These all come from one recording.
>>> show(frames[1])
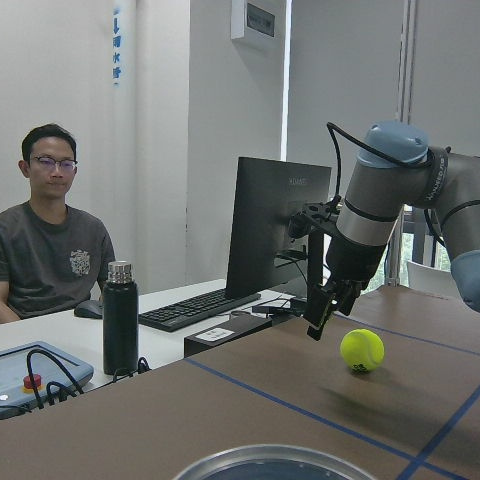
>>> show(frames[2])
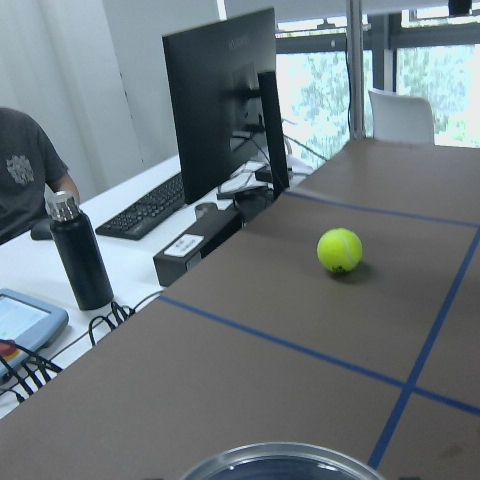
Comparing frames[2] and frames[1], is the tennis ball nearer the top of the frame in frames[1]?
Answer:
no
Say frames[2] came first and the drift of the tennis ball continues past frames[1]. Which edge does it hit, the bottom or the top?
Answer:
the bottom
